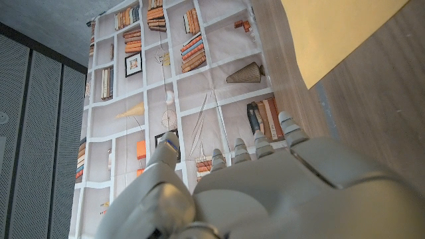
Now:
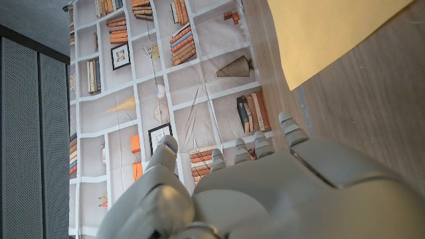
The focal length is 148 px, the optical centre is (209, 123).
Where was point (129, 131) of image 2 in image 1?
[136, 137]
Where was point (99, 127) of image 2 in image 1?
[108, 131]
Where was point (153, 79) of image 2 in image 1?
[162, 86]
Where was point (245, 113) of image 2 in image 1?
[256, 121]
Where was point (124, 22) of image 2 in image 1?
[139, 34]
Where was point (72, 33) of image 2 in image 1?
[92, 45]
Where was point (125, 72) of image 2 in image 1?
[137, 79]
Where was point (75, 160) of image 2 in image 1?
[82, 165]
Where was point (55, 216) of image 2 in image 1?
[60, 222]
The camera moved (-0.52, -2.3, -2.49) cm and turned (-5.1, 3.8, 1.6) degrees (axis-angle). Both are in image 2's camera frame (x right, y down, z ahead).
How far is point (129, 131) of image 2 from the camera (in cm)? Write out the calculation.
Same point in image 1: (136, 137)
Lens distortion: small
With the camera's turn undone = (136, 137) rotated by (5.1, -3.8, -1.6) degrees = (124, 126)
Shift in x = 124 - 129 = -5 px, too small to triangulate
Estimated depth: about 57.8 cm
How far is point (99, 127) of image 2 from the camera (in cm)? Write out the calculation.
Same point in image 1: (108, 131)
Lens distortion: small
With the camera's turn undone = (108, 131) rotated by (5.1, -3.8, -1.6) degrees = (93, 121)
Shift in x = 93 - 99 = -6 px, too small to triangulate
Estimated depth: about 61.3 cm
